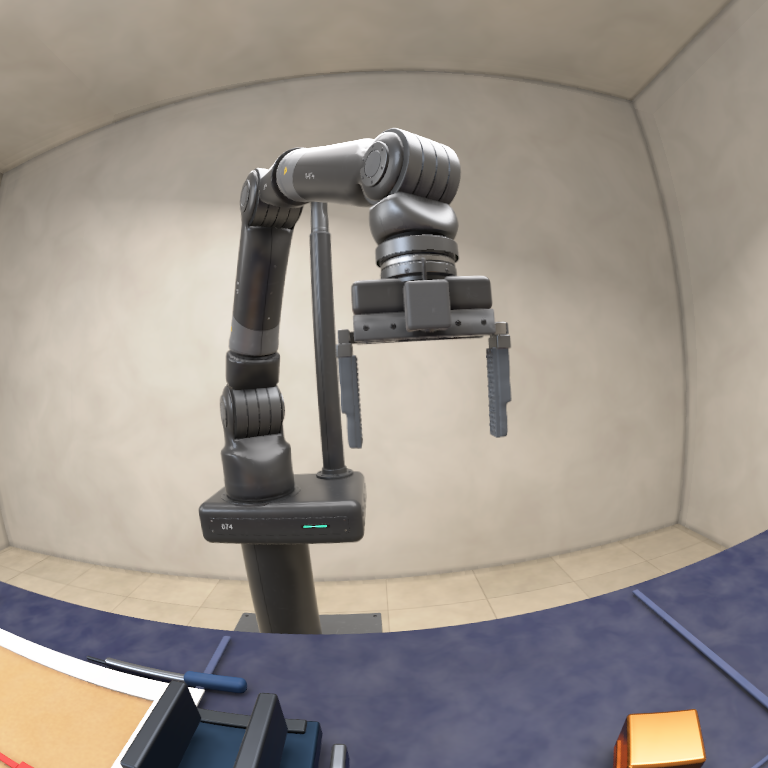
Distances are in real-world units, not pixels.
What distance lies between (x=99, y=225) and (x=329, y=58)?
161.4 cm

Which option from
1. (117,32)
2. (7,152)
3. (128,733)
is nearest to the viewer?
(128,733)

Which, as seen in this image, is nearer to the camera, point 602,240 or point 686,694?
point 686,694

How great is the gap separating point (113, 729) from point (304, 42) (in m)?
2.456

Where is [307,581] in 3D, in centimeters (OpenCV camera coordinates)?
(-17.7, 45.6, 83.3)

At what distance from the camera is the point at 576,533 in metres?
1.909

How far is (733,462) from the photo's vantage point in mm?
1499

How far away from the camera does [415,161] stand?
0.916ft

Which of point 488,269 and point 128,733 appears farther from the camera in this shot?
point 488,269

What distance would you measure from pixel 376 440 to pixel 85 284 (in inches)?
73.99

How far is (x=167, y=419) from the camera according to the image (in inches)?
72.20

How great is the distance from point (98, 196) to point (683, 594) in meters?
2.897

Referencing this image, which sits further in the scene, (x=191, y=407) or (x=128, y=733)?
(x=191, y=407)

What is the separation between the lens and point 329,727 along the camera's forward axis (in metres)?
0.259

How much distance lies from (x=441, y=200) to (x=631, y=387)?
2055 millimetres

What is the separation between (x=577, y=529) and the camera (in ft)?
6.260

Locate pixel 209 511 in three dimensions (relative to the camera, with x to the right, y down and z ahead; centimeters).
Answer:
(-34.8, 25.4, 71.6)

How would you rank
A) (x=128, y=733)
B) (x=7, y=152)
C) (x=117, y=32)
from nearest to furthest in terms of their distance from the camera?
(x=128, y=733), (x=117, y=32), (x=7, y=152)

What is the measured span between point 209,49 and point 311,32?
540 millimetres

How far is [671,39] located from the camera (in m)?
1.173

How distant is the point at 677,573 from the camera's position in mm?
414

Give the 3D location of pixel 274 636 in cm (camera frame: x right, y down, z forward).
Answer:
(-13.3, 30.6, 40.4)

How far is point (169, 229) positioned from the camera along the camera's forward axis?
1.804 metres
